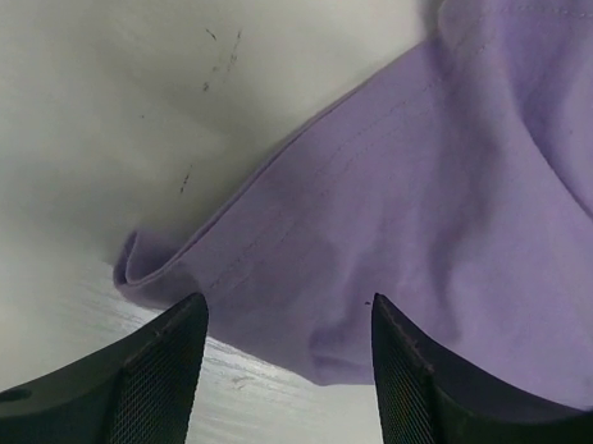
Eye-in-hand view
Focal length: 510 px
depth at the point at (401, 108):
17 centimeters
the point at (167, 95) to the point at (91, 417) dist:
10 centimeters
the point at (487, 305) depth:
19 centimeters
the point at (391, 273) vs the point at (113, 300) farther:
the point at (391, 273)
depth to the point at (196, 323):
14 centimeters
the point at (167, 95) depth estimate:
14 centimeters
